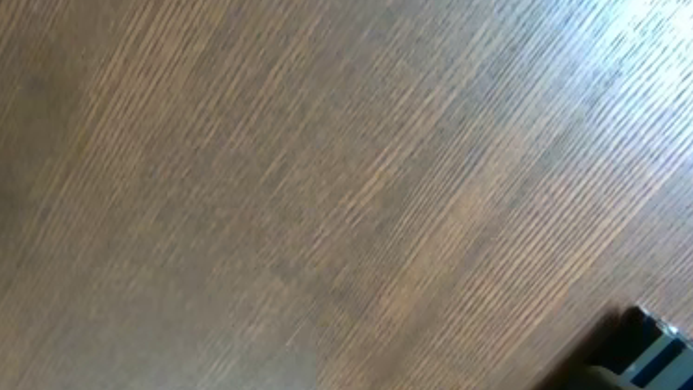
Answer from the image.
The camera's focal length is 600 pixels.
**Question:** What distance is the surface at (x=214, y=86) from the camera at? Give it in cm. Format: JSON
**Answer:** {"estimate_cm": 23.6}

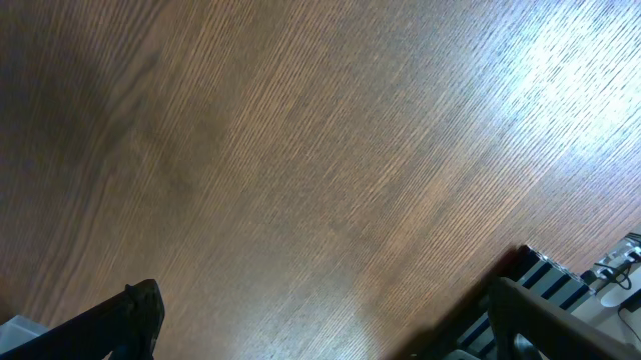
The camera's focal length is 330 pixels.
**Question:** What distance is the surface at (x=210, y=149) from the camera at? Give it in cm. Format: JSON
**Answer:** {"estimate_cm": 25.2}

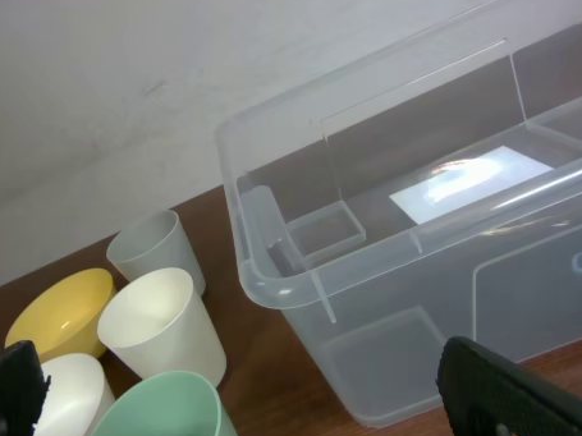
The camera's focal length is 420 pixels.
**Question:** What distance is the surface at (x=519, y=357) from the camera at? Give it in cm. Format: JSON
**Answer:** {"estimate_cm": 24.3}

